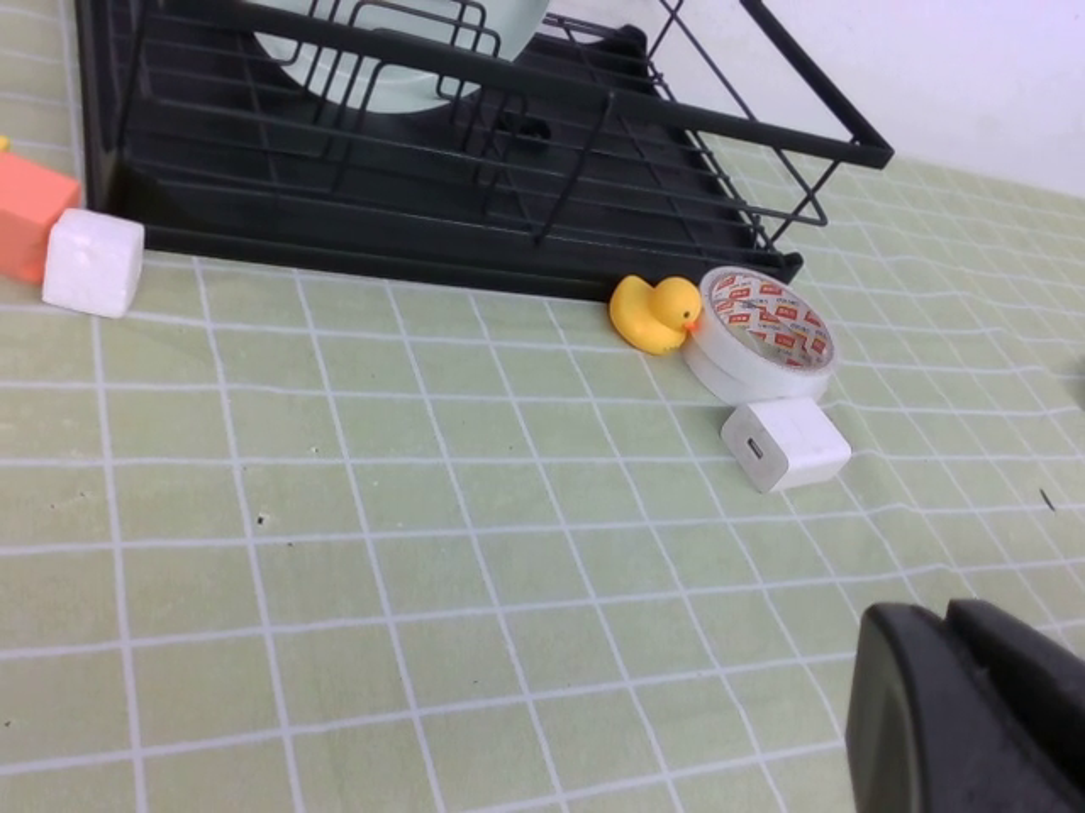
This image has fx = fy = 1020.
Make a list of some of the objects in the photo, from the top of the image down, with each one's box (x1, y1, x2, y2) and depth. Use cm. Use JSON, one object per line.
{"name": "black dish rack", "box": [76, 0, 893, 300], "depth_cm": 53.1}
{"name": "white cube", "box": [42, 210, 144, 318], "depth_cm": 43.4}
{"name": "white tape roll", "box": [682, 266, 837, 405], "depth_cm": 64.0}
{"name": "yellow rubber duck", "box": [609, 276, 702, 356], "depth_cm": 58.6}
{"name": "white rectangular box", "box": [721, 398, 851, 493], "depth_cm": 54.1}

